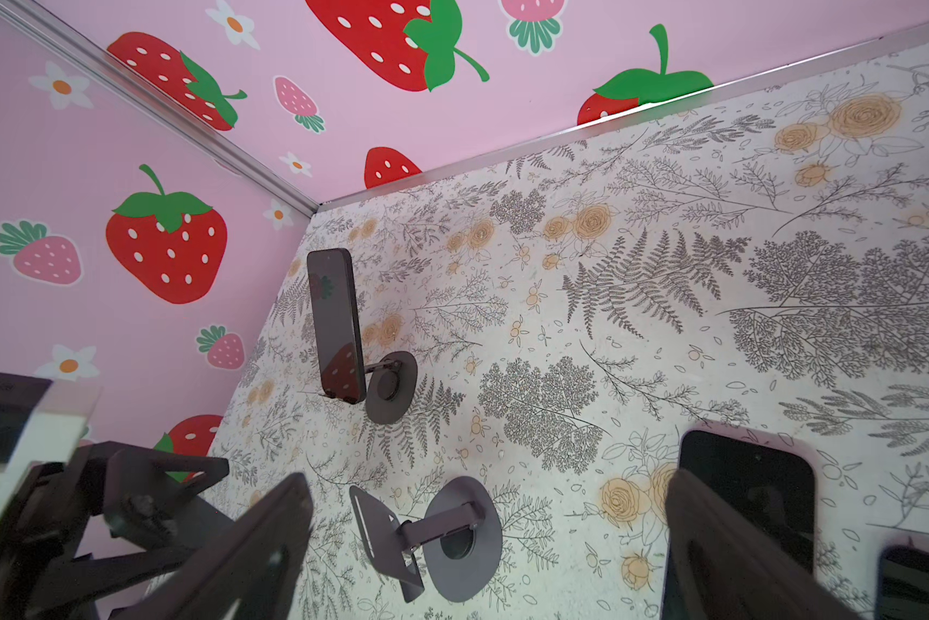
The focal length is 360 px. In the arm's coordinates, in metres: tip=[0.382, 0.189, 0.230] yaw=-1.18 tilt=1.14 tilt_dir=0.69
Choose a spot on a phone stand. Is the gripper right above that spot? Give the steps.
Phone stand: pixel (463, 558)
Where the gripper would land: (657, 531)
Error right in the picture ≈ -0.162 m
Error up in the picture ≈ -0.018 m
Picture right, in the arm's axes = (cos(yaw), sin(yaw)) = (cos(-1.18), sin(-1.18)) = (0.381, -0.925)
Picture up, in the arm's axes = (-sin(yaw), cos(yaw)) = (0.925, 0.381)
Move = error right × picture right + error up × picture up = -0.162 × (0.381, -0.925) + (-0.018) × (0.925, 0.381) = (-0.078, 0.143) m
New position = tip + move = (0.382, 0.189) + (-0.078, 0.143) = (0.304, 0.332) m
Distance to move = √((-0.078)² + 0.143²) = 0.163 m
Lined up (within 0.02 m)? 0.163 ≥ 0.02, so no
